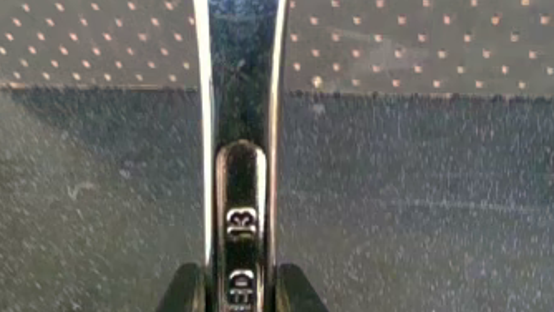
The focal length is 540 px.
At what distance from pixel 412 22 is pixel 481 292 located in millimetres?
156

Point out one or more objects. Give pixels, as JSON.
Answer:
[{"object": "wrench", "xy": [241, 50]}]

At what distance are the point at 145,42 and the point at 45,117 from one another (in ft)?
0.35

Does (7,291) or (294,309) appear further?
(7,291)

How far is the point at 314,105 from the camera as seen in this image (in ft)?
1.24

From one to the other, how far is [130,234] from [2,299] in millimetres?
88

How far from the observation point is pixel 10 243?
0.35 meters

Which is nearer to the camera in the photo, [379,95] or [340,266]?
[340,266]

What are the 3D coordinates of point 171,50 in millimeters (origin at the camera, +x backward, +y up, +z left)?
(-363, 73, 73)

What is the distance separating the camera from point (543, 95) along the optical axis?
14.15 inches

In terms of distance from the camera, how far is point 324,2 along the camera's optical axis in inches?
12.50

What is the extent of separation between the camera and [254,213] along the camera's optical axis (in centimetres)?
8.9

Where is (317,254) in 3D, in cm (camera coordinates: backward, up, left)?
(-32.8, -5.7, -2.3)

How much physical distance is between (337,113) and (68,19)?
0.20 meters

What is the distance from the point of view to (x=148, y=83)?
393mm

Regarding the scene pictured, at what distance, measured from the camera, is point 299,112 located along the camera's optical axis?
0.38m

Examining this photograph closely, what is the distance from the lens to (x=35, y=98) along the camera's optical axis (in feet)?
1.33
